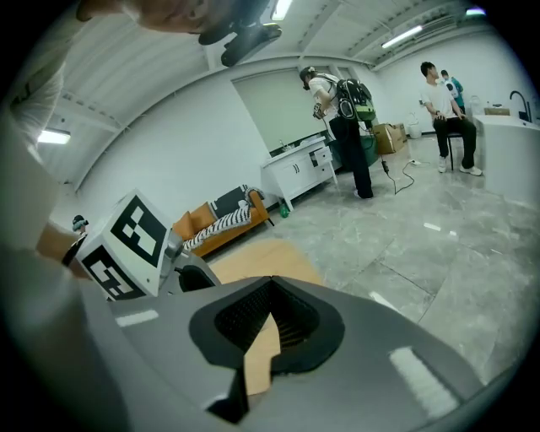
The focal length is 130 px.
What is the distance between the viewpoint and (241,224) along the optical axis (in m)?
1.418

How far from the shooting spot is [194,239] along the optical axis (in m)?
1.422

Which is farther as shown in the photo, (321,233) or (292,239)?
(292,239)

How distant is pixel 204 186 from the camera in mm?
1816

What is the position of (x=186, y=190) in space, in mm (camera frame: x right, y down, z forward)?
(-1324, -349, 1754)

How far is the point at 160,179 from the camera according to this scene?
1602 millimetres

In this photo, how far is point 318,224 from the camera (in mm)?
1172

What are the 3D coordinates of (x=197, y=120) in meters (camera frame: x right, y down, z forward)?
(-1.148, -1.439, 1.551)

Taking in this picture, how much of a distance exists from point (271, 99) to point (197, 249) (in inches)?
103.84

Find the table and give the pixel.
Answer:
[261,252]

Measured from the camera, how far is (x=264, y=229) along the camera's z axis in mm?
1669

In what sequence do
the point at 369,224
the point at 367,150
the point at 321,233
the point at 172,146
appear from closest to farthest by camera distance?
the point at 369,224, the point at 321,233, the point at 172,146, the point at 367,150

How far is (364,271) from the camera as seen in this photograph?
0.570m

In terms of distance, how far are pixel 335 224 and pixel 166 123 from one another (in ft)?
8.951

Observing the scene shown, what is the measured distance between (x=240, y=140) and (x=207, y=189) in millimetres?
915

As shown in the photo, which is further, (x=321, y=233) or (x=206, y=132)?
(x=206, y=132)

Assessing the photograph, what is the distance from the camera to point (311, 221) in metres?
1.289

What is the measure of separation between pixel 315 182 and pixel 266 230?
992 mm
